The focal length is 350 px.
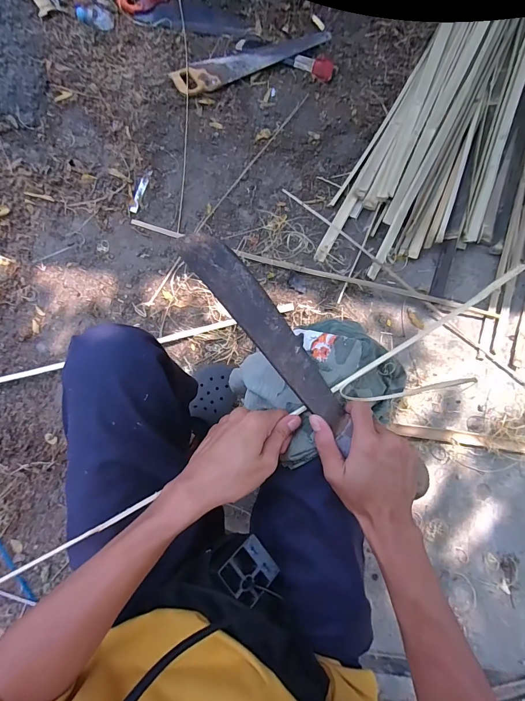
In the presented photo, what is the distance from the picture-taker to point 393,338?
0.937 m

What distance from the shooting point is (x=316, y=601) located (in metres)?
0.416

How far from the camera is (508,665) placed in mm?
724

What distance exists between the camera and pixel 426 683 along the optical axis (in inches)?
12.65

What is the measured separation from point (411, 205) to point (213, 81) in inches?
29.70

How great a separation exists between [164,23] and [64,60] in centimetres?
35.3

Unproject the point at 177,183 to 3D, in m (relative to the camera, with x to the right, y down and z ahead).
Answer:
(-0.259, -0.506, 1.066)

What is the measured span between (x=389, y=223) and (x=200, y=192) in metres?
0.558

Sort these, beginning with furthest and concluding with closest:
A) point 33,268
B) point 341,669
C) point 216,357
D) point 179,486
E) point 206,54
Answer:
point 206,54 > point 33,268 > point 216,357 > point 341,669 > point 179,486

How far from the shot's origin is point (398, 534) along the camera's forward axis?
35.4 cm

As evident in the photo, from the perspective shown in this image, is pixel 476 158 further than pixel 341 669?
Yes

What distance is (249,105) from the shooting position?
113.9 cm

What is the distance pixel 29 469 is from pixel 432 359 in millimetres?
1051

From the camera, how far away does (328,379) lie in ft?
1.309

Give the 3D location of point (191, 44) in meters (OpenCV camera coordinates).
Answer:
(-0.235, -1.017, 1.168)

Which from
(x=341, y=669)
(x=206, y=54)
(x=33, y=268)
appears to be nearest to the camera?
(x=341, y=669)

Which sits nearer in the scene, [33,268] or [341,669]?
[341,669]

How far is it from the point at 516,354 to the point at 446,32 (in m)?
1.019

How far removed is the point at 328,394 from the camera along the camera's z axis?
39.1 centimetres

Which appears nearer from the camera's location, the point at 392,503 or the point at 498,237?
the point at 392,503

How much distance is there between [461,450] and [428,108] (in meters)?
0.979

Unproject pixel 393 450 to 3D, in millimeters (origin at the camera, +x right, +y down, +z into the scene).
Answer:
(136, 103, 364)

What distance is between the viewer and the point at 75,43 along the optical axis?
114.7cm
